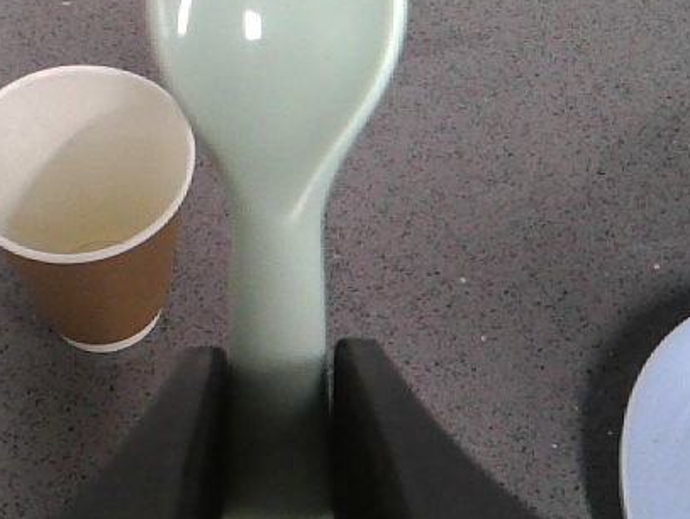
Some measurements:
At which pixel can you see the cup, and how far away, in cm?
(80, 209), 38.7cm
Where in the image do you see a mint spoon, and how far from the camera (in cm)?
(275, 22), 11.5cm
